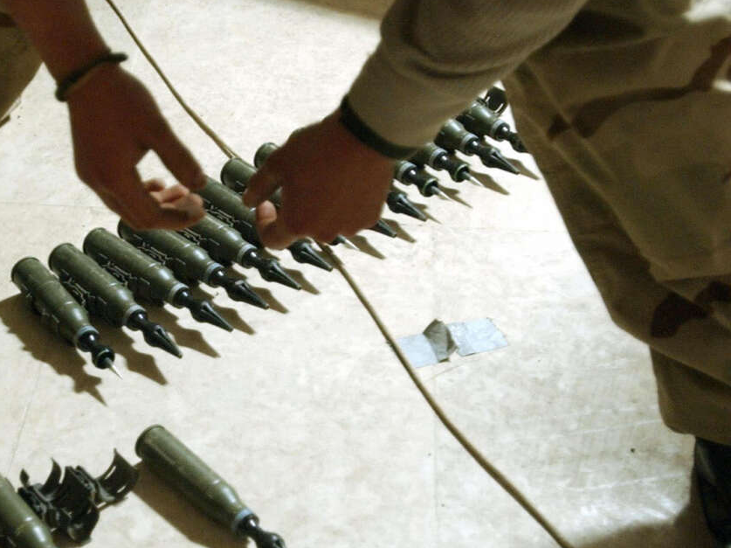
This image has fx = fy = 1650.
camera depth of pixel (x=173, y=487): 5.7 ft
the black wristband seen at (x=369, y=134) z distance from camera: 4.5 ft
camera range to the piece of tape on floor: 6.3 ft
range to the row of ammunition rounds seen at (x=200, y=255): 6.5 ft
